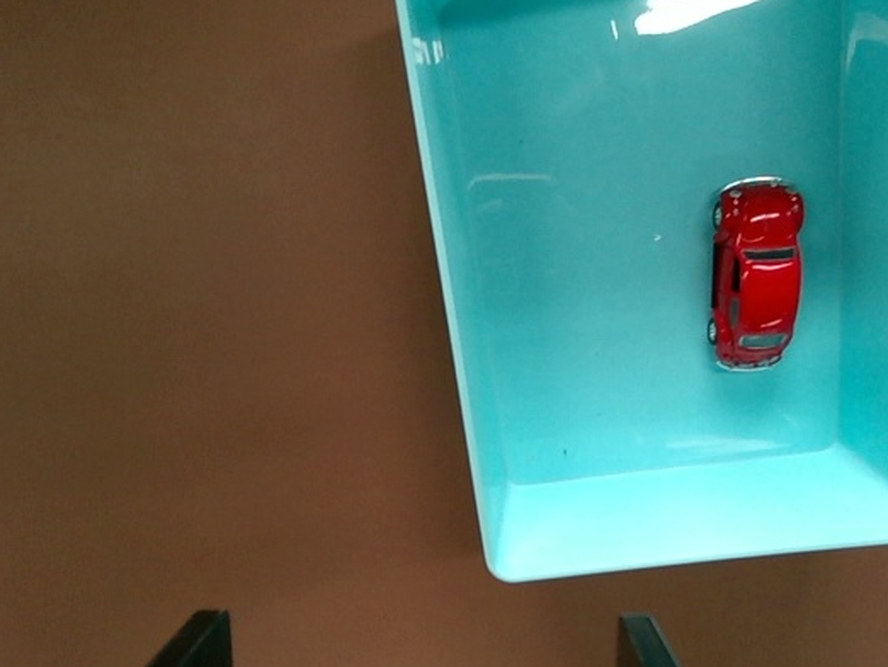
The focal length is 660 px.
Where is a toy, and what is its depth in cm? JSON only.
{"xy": [756, 274], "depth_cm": 36.9}
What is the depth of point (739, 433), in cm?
43.4
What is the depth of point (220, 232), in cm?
41.0
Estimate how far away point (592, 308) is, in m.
0.42
